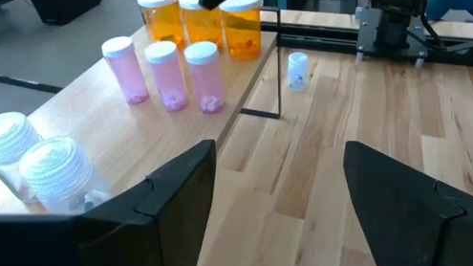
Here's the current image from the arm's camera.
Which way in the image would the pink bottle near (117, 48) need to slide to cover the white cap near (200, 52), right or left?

right

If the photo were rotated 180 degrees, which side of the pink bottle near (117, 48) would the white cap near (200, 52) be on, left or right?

left

